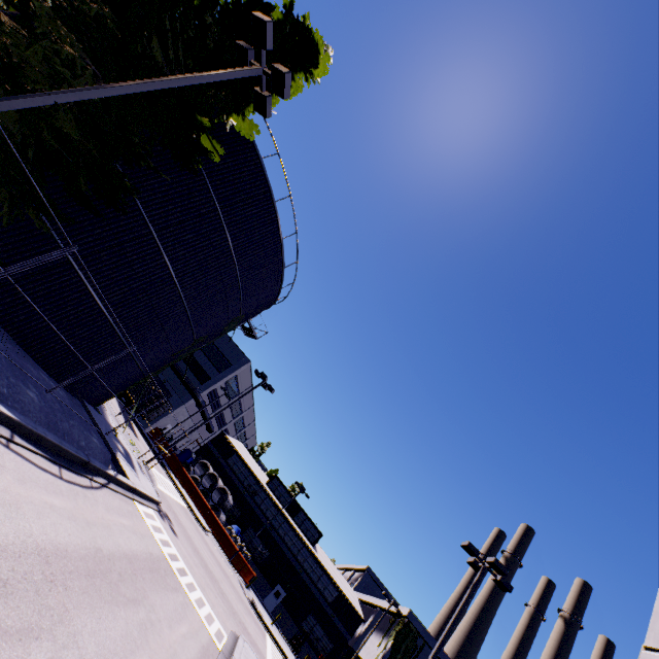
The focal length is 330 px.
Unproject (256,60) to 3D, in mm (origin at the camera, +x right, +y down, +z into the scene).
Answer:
(-2635, -9774, 11961)

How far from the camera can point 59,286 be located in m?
12.3

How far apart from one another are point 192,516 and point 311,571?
20553 millimetres

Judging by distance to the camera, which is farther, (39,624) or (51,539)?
(51,539)

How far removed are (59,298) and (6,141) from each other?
6854mm

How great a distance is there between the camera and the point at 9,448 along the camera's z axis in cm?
705

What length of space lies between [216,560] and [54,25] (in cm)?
3220

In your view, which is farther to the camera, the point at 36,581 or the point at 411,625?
the point at 411,625

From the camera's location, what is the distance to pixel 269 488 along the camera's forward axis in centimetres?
4891

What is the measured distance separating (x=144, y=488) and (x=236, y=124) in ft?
56.8

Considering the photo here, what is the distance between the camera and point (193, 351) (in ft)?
68.9

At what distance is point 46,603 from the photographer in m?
5.07

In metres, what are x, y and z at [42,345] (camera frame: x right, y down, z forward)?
(-11.09, 0.62, 12.74)

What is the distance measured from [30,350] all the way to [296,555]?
137 ft

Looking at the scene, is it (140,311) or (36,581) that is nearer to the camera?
(36,581)

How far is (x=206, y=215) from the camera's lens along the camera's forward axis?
15.1m

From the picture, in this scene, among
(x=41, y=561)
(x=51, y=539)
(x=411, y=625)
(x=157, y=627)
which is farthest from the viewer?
(x=411, y=625)

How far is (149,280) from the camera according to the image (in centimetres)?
1446

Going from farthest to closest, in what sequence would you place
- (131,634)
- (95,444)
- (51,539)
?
1. (95,444)
2. (131,634)
3. (51,539)

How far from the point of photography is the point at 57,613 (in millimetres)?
5152

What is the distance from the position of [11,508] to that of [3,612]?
2145mm

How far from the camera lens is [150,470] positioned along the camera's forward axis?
2353 cm

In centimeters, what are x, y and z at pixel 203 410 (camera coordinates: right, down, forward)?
(-1663, 1066, 4344)
